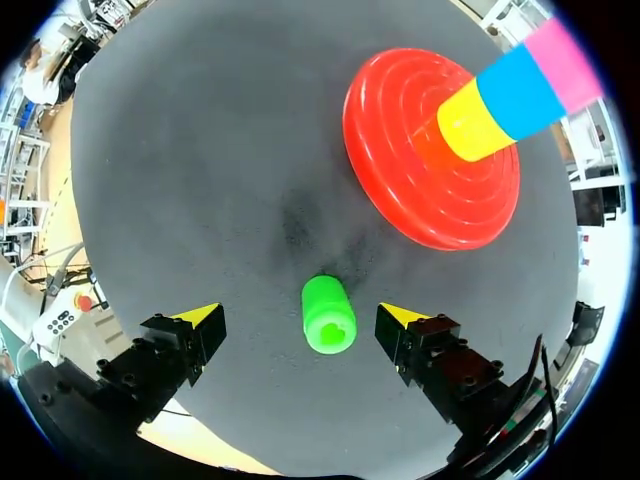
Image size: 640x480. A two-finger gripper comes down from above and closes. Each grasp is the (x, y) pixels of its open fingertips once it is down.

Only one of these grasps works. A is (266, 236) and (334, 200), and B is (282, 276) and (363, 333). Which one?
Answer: B

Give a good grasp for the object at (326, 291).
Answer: [[285, 312], [367, 296]]

